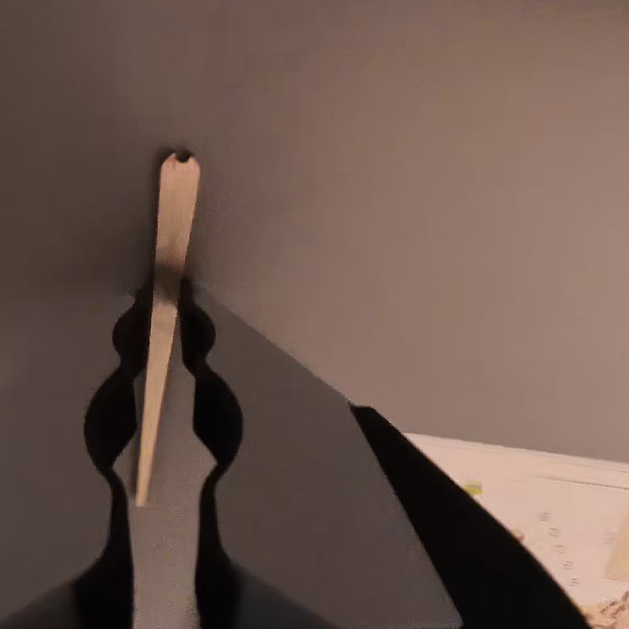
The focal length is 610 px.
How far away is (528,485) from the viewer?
0.182 meters

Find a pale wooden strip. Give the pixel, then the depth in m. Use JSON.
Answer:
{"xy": [174, 223], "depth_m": 0.140}

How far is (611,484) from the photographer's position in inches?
7.23

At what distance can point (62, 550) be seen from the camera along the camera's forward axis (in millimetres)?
66

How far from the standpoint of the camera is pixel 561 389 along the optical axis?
0.172 meters

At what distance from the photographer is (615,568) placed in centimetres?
19.3
